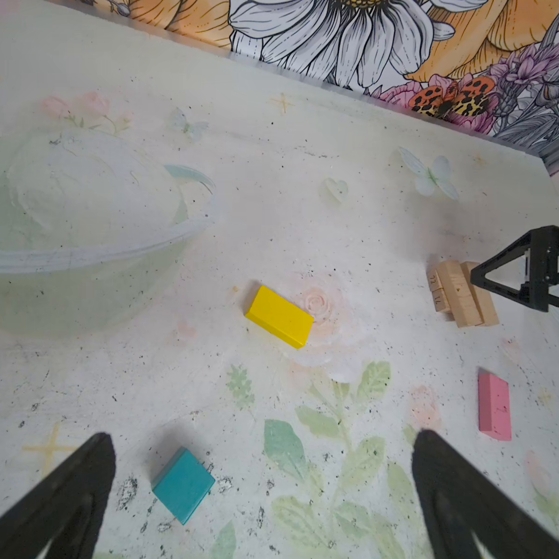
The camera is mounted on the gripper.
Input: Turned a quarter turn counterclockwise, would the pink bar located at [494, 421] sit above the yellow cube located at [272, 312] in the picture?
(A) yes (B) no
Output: A
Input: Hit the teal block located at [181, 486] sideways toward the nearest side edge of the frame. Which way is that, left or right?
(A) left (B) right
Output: A
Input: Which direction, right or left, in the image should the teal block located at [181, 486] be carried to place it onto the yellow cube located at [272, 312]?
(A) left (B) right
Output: B
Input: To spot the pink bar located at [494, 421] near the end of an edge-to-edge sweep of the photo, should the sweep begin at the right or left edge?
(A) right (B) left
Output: B
